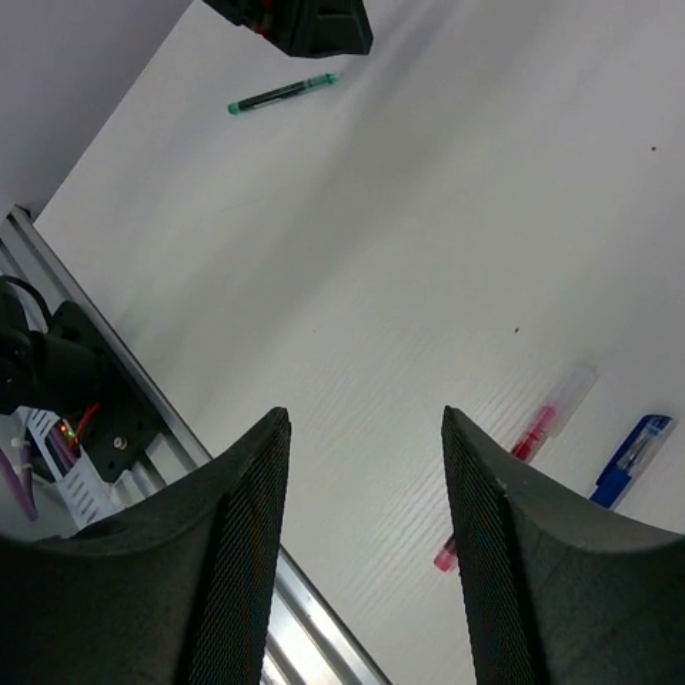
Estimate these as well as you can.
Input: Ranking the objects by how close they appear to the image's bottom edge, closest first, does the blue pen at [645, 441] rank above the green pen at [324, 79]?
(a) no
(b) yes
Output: (b) yes
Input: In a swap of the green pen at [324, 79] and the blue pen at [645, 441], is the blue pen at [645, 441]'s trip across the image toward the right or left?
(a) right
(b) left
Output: (b) left
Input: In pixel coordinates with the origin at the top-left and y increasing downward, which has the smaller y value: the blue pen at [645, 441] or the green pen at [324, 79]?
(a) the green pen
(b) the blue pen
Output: (a) the green pen
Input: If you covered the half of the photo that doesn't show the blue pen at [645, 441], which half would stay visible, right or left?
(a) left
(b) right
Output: (b) right
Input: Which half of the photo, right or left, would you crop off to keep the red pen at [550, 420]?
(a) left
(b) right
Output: (a) left
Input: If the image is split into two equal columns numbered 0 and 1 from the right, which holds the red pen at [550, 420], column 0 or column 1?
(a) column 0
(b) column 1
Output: (a) column 0
